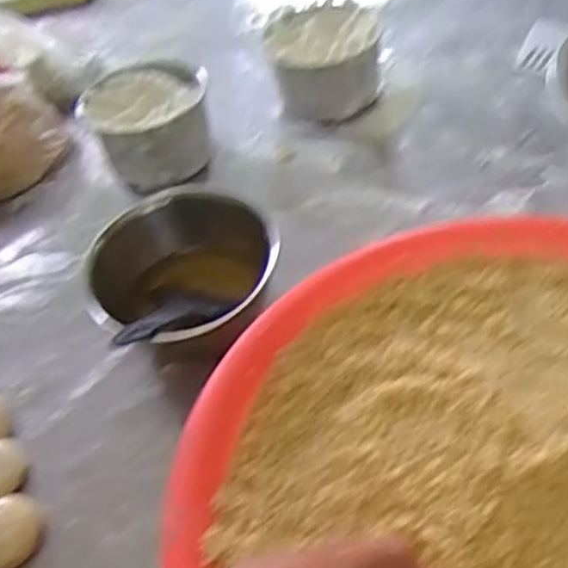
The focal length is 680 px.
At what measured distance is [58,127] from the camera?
0.866 m

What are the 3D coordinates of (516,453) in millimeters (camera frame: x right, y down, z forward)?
(139, 101, 402)

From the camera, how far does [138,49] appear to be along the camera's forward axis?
104.2cm

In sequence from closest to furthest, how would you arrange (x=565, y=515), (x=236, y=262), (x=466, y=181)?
(x=565, y=515) → (x=236, y=262) → (x=466, y=181)

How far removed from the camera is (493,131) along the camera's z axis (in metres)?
0.796

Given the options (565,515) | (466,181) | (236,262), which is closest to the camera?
(565,515)

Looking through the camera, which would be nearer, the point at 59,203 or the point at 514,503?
the point at 514,503

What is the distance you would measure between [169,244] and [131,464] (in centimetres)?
20.1

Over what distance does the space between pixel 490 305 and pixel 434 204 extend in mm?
261

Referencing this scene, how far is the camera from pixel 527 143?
2.539ft

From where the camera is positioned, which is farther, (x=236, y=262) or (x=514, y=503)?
(x=236, y=262)

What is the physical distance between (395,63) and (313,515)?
674mm

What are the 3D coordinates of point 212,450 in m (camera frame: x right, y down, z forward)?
(-0.046, 0.106, 0.435)

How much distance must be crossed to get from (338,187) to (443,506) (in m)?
0.437

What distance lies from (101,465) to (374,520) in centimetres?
28.6

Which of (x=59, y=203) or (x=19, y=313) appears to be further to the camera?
(x=59, y=203)

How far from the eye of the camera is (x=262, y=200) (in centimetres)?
76.4

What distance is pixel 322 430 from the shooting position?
17.75 inches

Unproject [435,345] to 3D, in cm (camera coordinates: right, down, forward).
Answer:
(10.5, 4.3, 47.0)

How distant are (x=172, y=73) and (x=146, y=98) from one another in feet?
0.159

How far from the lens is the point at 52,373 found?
66.0cm

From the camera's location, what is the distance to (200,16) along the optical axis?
3.590 ft

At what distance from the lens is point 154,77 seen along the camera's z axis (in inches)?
32.13
